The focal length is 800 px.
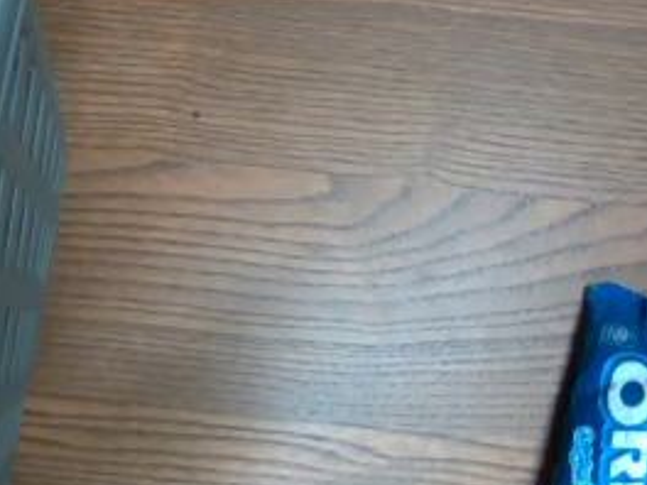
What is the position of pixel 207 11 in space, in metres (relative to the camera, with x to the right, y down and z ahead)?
(-0.059, -0.114, 0.402)

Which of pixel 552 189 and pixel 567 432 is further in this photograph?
pixel 552 189

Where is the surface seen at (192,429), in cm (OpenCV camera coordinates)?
(-6.4, 9.1, 37.6)

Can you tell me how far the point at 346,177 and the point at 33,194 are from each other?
0.547 feet

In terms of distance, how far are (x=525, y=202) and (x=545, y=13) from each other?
9.7 centimetres

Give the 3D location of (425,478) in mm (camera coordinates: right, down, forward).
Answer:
(49, 116, 392)

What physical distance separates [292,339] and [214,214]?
2.84 inches

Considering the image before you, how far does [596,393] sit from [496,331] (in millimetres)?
54

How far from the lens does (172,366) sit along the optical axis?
0.378 meters

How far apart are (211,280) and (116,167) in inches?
2.84

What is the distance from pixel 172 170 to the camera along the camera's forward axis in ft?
1.277

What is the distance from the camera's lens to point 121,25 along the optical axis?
39.4cm

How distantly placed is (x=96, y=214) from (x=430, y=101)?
174 mm

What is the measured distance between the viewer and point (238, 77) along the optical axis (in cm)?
40.0

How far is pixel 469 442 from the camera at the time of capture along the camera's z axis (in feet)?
1.303

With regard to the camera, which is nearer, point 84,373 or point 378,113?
point 84,373

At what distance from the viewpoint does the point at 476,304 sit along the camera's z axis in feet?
1.331

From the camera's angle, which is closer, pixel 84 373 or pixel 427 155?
pixel 84 373

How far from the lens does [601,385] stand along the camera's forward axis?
1.268 feet

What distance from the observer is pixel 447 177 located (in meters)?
0.411

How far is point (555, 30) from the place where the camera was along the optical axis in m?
0.429
